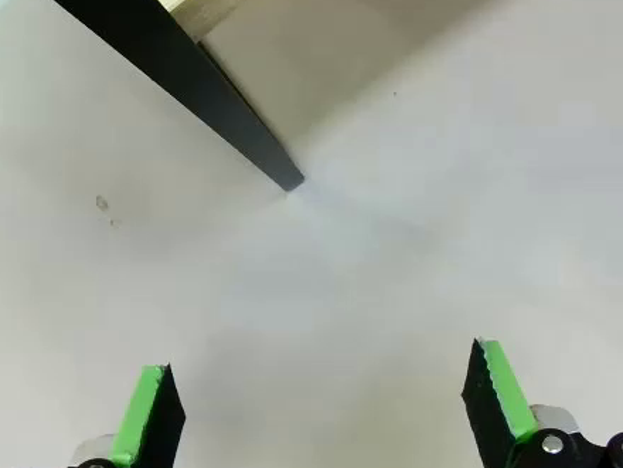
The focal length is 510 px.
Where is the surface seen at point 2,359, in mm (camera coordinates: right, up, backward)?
(-180, -75, -257)

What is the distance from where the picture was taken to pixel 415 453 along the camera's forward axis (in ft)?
0.756

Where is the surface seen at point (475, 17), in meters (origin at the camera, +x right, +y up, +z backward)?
(0.088, 0.112, -0.245)

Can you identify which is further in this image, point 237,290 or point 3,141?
point 3,141

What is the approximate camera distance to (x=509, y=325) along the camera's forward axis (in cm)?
23.1

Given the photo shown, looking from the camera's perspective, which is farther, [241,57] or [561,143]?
[241,57]

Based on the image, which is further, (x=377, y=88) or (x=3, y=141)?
(x=3, y=141)

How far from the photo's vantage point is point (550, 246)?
0.232m

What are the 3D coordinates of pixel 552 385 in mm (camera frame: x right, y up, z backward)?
(119, -73, -226)

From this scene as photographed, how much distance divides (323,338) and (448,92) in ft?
0.440

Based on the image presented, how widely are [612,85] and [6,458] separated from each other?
408 millimetres

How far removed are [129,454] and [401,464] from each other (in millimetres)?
170

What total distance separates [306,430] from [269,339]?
4.8cm

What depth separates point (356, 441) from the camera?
0.234 meters

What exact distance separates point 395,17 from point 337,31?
0.032 metres

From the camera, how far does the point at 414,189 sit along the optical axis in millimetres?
241

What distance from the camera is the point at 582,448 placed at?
9.4 centimetres

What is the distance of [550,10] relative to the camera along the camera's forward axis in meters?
0.240

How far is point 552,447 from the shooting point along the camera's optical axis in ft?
0.296

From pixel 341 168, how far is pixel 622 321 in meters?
0.163

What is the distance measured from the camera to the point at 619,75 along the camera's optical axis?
0.767ft
